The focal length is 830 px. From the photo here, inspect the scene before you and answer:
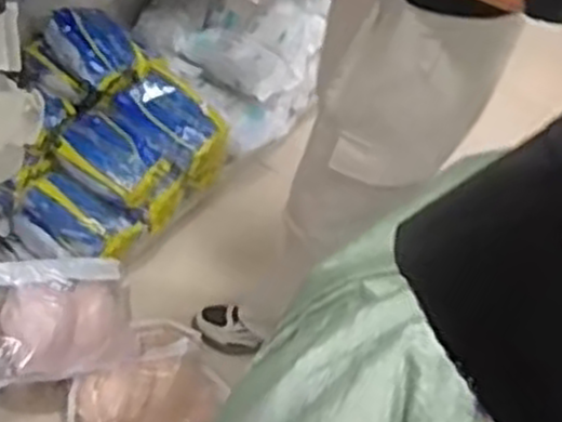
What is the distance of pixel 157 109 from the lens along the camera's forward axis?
1.85 m

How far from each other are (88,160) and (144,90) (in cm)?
22.7

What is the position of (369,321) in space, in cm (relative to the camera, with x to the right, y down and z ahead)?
(8.8, 11.4, 90.9)

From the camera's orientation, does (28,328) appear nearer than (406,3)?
No

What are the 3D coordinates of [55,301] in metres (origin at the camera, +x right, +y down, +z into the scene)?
(-0.449, 0.183, 1.628)

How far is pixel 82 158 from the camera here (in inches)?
68.79

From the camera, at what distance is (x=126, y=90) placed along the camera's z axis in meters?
1.86

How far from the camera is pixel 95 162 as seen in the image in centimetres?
177.6

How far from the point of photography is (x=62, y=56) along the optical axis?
1.85 m

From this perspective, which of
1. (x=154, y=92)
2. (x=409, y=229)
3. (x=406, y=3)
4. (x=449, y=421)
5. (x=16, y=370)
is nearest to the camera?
(x=409, y=229)

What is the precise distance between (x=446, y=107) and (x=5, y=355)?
917mm

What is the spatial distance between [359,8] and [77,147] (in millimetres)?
783

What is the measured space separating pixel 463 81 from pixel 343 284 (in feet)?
1.47

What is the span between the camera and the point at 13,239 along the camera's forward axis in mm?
1840

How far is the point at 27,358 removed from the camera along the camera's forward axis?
5.156 ft

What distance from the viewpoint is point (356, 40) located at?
1316 mm

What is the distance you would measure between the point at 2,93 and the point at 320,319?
2.494ft

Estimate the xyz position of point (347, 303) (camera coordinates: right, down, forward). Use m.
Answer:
(0.070, 0.102, 0.961)

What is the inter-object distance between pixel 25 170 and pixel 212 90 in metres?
0.54

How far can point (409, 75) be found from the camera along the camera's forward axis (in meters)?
1.27

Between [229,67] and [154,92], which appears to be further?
[229,67]

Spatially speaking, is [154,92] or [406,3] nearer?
[406,3]

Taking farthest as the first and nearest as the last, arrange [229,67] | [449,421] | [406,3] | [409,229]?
[229,67] → [406,3] → [449,421] → [409,229]
